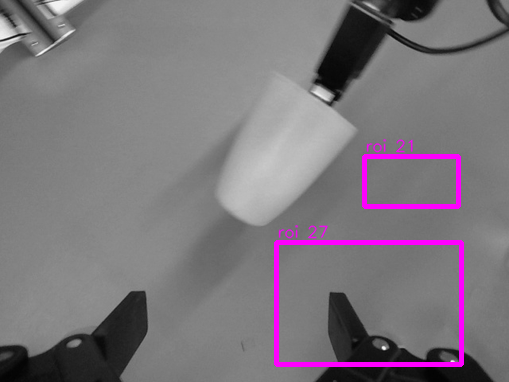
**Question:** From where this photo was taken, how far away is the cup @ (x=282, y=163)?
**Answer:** 12.6 inches

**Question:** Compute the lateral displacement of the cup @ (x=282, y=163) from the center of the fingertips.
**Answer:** 1.4 inches right

